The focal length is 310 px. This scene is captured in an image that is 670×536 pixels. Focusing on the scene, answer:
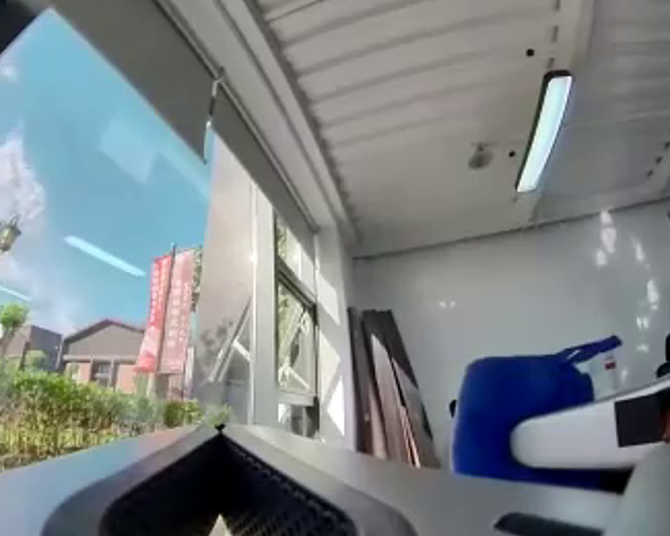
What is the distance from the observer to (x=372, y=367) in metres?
2.612

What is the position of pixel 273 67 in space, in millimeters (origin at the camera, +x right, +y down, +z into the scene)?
(-280, -1156, 1614)

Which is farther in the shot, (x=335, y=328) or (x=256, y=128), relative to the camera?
(x=335, y=328)

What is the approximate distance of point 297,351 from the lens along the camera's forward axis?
2584 mm

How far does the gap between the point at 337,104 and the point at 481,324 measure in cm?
260.4

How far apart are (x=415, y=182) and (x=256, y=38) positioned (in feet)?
6.734

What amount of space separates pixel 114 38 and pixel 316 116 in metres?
1.662

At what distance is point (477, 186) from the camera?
3247mm

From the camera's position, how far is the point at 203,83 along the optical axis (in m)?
1.294

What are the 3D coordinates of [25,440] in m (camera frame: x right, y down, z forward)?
(-0.697, 0.435, 0.438)

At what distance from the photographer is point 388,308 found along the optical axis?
3.658 metres

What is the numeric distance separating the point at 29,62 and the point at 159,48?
580 millimetres

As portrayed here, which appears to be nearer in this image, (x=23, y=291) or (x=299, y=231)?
(x=23, y=291)

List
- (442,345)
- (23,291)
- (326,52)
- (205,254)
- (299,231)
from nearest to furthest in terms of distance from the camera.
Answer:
(23,291) → (205,254) → (326,52) → (299,231) → (442,345)

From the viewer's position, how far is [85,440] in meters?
0.615

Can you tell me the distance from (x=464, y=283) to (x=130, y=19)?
3679 mm

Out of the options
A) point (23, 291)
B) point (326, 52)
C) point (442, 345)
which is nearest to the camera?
point (23, 291)

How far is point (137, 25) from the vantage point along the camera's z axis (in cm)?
84.5

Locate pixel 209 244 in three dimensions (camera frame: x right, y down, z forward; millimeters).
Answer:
(-603, -121, 1439)

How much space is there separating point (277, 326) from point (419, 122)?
6.221 ft

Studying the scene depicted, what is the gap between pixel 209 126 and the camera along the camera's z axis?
1321 millimetres

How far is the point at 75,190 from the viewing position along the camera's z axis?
0.681 meters
